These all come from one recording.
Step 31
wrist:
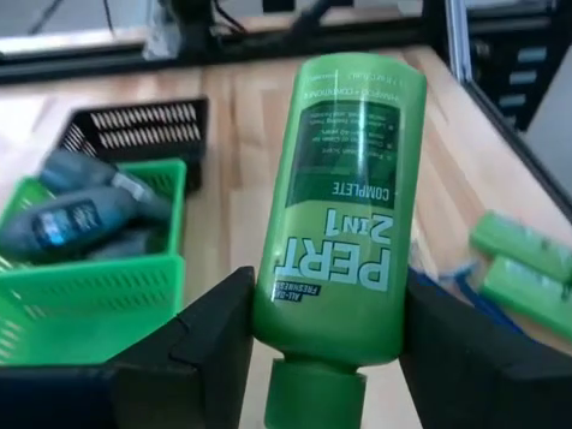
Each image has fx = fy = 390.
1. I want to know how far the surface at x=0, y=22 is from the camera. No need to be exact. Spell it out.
Two thousand seven hundred ninety-three millimetres
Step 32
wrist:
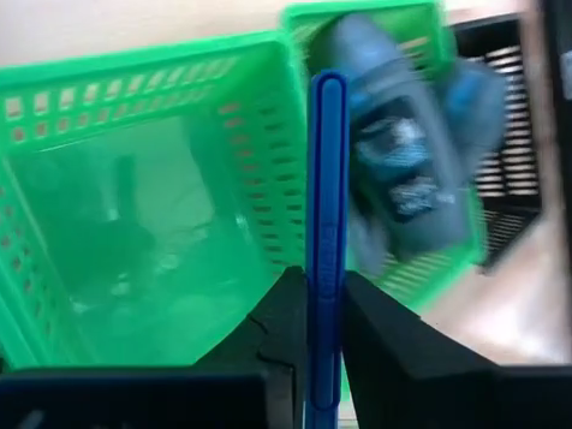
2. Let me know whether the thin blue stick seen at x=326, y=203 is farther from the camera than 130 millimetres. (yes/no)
No
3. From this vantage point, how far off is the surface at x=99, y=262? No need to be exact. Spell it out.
One hundred sixty millimetres
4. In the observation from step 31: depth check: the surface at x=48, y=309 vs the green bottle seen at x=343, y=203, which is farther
The surface at x=48, y=309
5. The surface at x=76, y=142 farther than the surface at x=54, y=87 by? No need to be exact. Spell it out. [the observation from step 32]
Forty-six millimetres
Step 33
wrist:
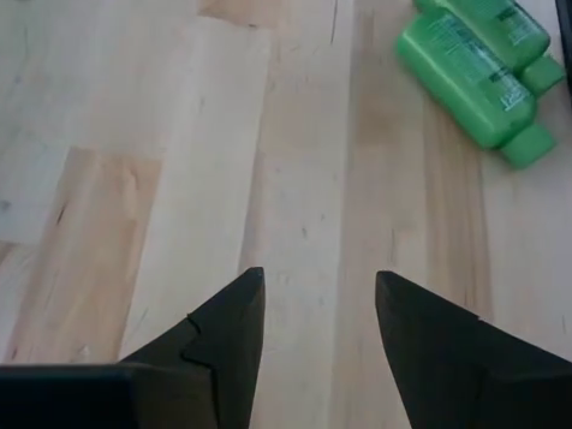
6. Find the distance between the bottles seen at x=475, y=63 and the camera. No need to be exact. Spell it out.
Two hundred seven millimetres
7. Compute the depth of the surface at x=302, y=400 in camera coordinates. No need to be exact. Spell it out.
One hundred sixty-five millimetres
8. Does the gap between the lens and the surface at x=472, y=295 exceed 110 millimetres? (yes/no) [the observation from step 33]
Yes
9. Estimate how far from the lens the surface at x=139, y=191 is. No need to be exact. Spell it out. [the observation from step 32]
One hundred seventy millimetres
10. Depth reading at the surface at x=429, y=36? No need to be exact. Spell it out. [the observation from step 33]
Two hundred ten millimetres
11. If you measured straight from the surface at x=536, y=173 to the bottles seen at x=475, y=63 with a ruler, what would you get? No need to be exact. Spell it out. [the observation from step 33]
Seventy-three millimetres
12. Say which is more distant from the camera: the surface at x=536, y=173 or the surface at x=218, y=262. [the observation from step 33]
The surface at x=536, y=173
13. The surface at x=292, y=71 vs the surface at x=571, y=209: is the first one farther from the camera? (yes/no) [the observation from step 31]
Yes
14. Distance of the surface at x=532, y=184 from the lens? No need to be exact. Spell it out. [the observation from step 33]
Two hundred nineteen millimetres
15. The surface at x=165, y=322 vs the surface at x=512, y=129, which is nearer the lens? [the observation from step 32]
The surface at x=165, y=322
